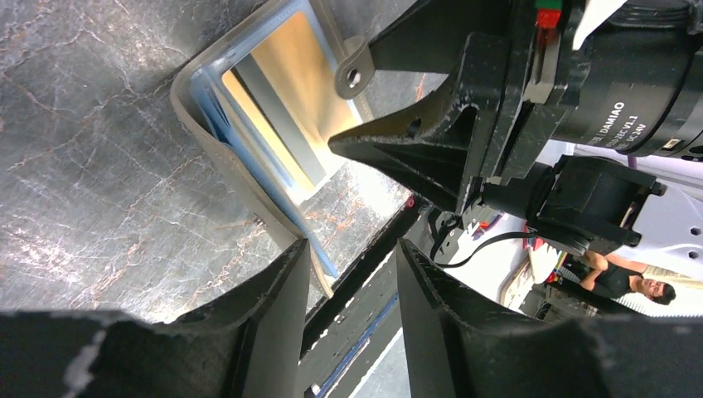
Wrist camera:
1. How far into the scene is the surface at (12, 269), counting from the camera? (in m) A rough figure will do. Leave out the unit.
0.14
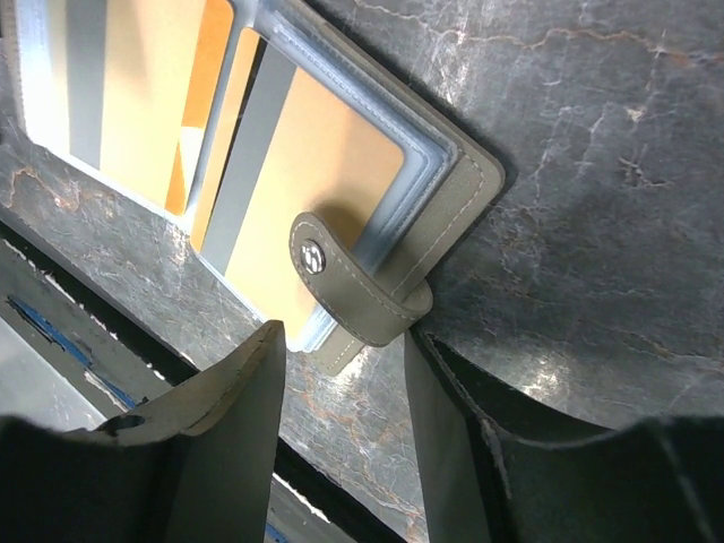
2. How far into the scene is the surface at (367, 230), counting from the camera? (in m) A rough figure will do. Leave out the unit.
0.13
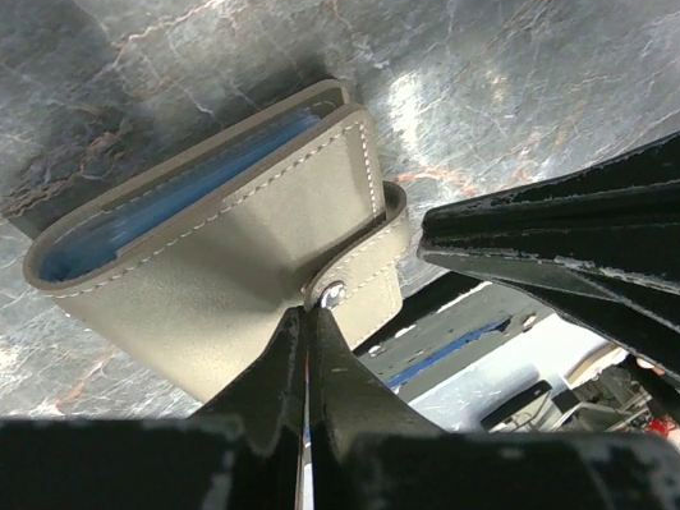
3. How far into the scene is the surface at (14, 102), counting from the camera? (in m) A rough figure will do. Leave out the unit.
0.09
